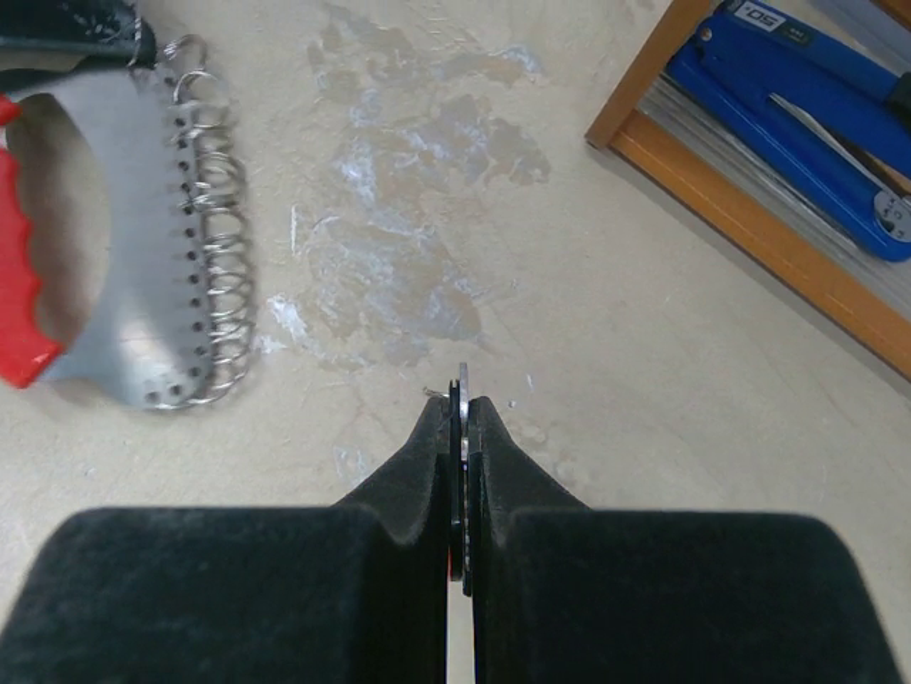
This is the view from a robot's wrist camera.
To be in line with the blue stapler @ (794, 93), the fingertips should slide fifteen centimetres right.
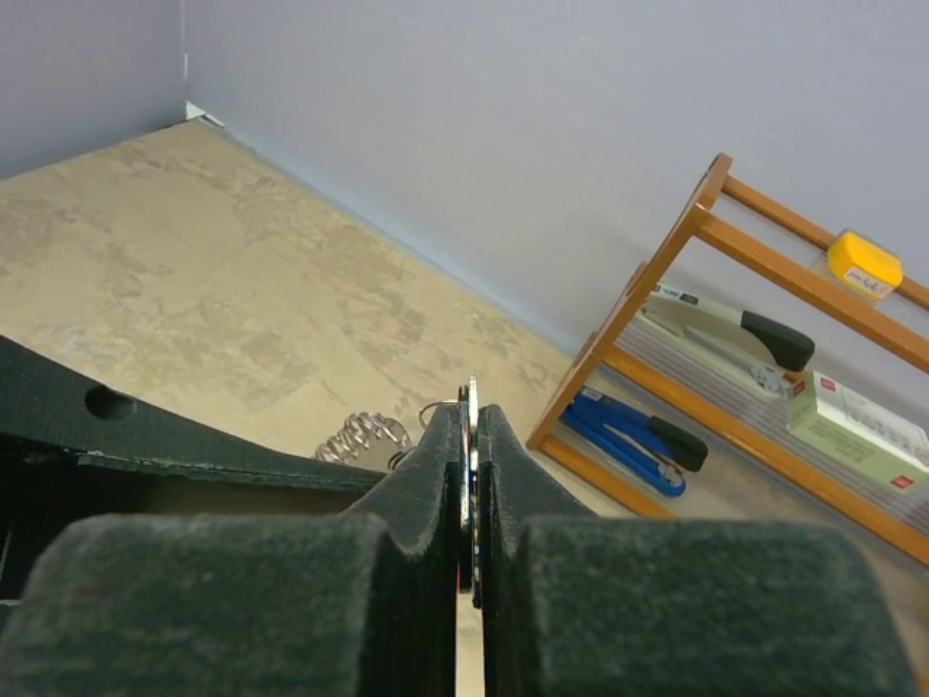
To be in line with the wooden rack @ (698, 224), the fingertips should slide fifteen centimetres right.
